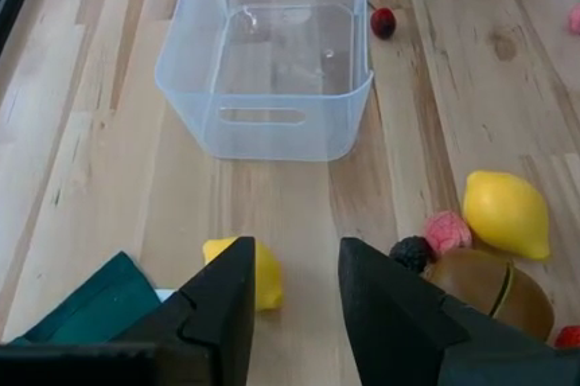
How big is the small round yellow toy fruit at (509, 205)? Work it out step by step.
True size ≈ 4.5 cm
Endpoints: (503, 248), (514, 175)
Apparent size = √((514 − 503)² + (248 − 175)²) = 74 px
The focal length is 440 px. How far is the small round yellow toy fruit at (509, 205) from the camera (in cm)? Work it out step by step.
Depth = focal length × true size ÷ apparent size = 440 × 4.5 ÷ 74 = 26.8 cm
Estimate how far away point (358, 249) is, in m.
0.099
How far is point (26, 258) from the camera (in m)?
0.318
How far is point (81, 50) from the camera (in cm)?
42.2
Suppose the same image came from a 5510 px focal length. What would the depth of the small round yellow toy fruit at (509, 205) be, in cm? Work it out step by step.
Depth = focal length × true size ÷ apparent size = 5510 × 4.5 ÷ 74 = 335.1 cm
